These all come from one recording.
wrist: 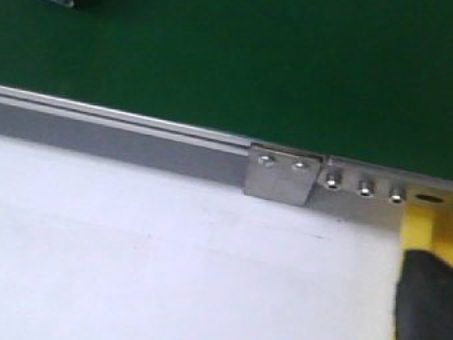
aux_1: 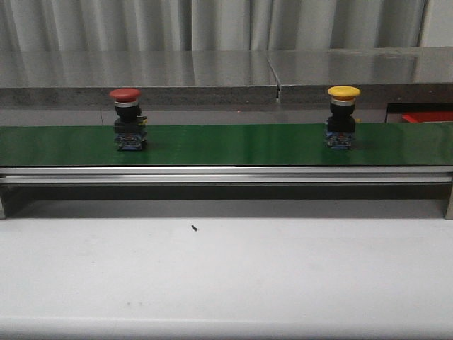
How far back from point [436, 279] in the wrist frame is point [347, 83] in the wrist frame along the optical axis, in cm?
20.5
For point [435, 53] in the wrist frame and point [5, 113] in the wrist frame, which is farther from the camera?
point [5, 113] in the wrist frame
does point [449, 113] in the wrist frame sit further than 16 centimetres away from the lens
yes
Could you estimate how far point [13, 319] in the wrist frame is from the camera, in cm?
33.3
